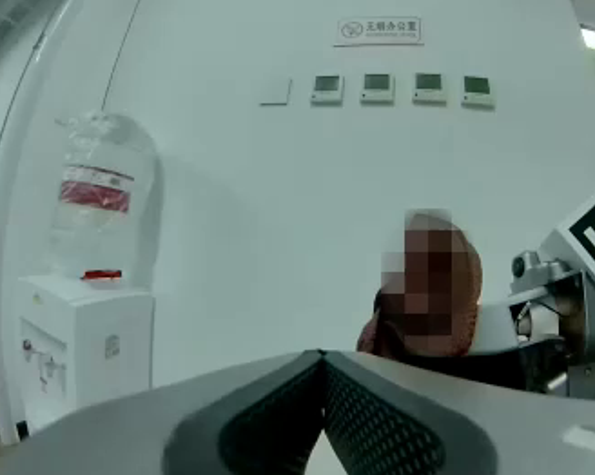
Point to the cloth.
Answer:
(430, 298)

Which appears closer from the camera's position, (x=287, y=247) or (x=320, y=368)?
(x=320, y=368)

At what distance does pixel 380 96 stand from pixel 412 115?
97 mm

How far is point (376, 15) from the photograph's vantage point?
0.65 metres

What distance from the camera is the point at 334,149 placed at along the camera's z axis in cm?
66.0

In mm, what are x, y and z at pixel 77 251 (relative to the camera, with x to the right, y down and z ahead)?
(-548, 39, 592)

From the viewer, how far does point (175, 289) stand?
0.77m

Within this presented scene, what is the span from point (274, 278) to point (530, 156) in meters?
0.71

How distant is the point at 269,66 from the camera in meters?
0.73

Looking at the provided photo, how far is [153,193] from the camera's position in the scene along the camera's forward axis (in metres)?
0.82

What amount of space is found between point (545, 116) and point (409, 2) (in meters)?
0.52

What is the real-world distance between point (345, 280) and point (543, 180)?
0.55 m

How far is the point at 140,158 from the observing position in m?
0.69

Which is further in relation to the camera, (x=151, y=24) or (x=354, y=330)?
(x=151, y=24)

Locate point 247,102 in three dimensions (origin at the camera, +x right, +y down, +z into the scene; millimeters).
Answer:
(-151, -393, 745)

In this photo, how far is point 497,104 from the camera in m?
0.54

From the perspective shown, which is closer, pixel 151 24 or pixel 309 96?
pixel 309 96

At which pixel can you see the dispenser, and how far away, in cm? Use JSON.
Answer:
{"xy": [86, 338], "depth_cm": 53.6}

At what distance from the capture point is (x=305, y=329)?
2.135 ft
